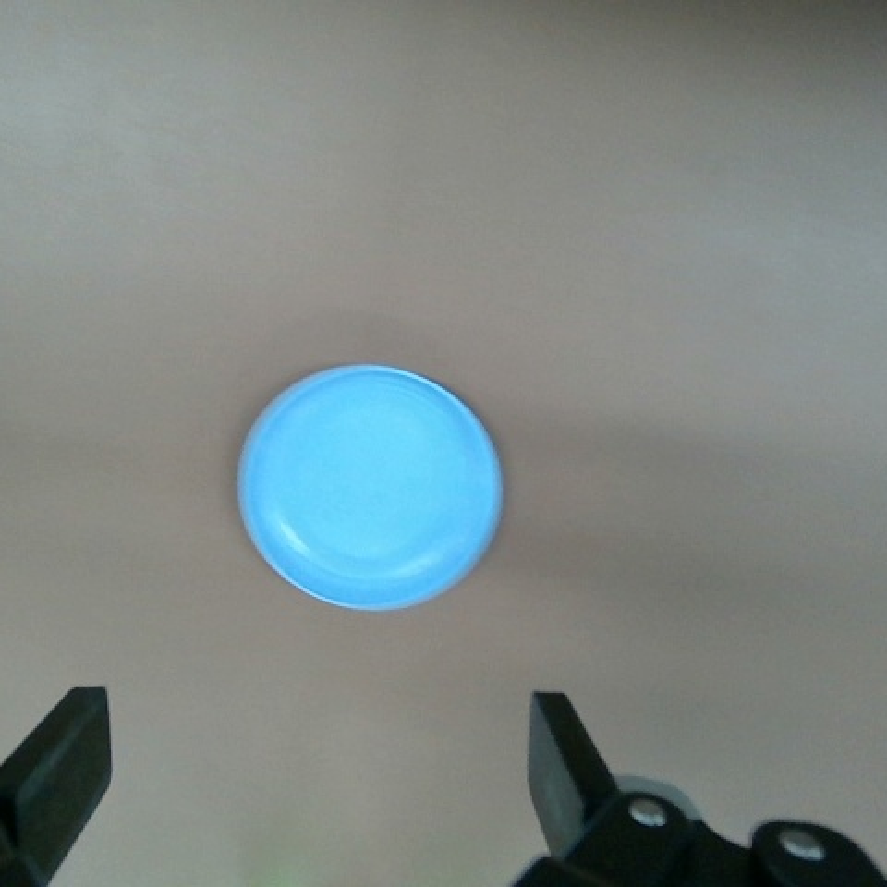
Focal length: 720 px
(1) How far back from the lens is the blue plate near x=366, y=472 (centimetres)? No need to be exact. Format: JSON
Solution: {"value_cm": 57}
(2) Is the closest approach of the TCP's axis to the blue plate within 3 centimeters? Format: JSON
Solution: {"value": true}
